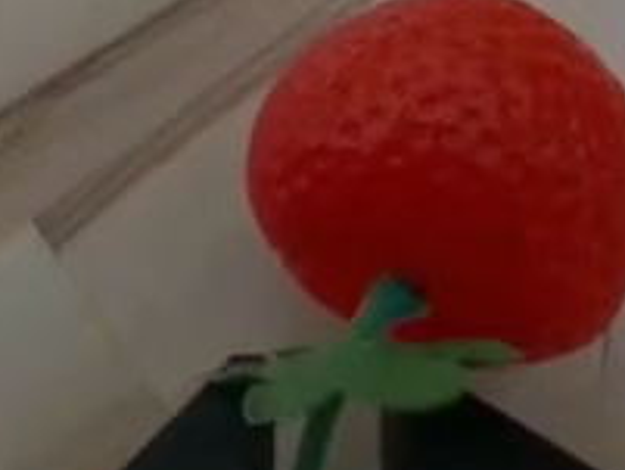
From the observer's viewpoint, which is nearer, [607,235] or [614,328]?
[607,235]

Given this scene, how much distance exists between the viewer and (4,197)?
12.3cm

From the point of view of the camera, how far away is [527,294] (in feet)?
0.321

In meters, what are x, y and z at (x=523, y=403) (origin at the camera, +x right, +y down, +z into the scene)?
(0.024, 0.020, 0.120)

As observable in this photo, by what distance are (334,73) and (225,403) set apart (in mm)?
33

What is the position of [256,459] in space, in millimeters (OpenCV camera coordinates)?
(-5, 18, 82)

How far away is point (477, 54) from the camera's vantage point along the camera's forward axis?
0.309 ft

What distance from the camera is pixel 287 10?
127 millimetres

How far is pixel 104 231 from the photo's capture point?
0.123 metres

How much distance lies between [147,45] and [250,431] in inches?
2.33

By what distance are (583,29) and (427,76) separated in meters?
0.042

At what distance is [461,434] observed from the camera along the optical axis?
0.087 metres

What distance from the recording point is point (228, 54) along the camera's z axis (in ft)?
0.415

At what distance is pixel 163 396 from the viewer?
0.120m

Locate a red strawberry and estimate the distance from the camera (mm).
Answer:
(452, 169), 93 mm

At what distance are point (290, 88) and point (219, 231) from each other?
0.029 metres

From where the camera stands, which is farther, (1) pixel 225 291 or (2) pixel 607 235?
(1) pixel 225 291

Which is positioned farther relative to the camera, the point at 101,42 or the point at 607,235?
the point at 101,42
